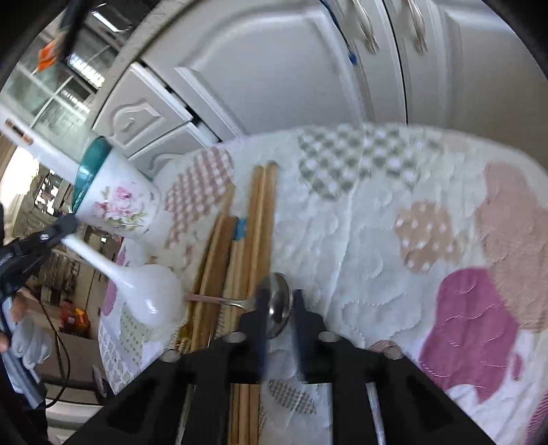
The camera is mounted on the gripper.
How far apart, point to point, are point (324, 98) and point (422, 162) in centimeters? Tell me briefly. Estimated: 26.1 centimeters.
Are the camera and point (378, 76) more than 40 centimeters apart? nope
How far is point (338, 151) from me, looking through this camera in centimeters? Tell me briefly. Close to 16.2 centimeters.
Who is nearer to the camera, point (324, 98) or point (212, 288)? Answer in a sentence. Point (212, 288) is in front.
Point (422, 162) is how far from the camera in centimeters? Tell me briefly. Looks like 12.4 centimeters.
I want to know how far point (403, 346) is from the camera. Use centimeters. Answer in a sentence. I'd say 9.3 centimeters.
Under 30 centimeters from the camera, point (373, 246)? yep
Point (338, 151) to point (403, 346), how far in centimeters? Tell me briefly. Approximately 15.4 centimeters.
